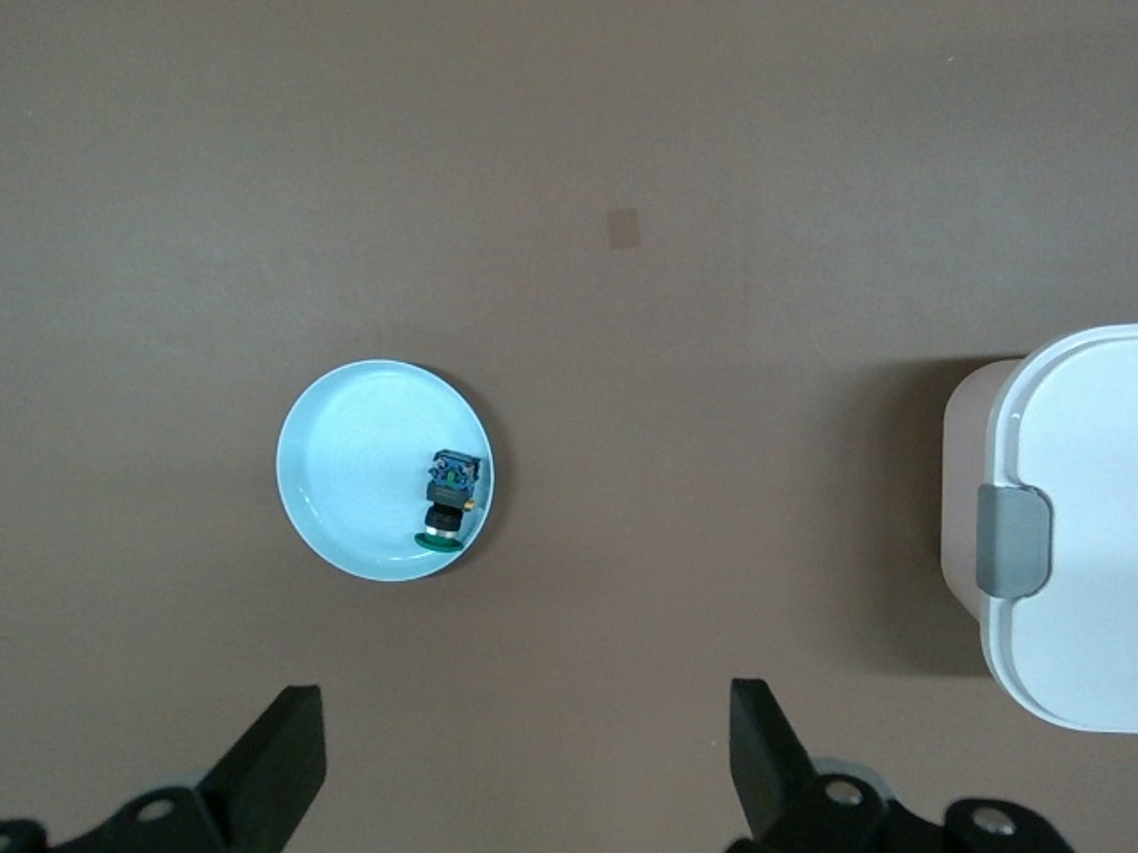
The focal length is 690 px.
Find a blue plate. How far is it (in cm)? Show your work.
Pixel: (365, 430)
Endpoints: (385, 361), (385, 580)
Size in pixels = 580 - 361 = 219 px
Physical size ≈ 18.3 cm
Distance from the camera = focal length · physical size / size in pixels = 690 · 18.3 / 219 = 57.7 cm
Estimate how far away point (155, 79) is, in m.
0.561
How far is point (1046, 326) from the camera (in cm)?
51.1
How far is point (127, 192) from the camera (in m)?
0.576
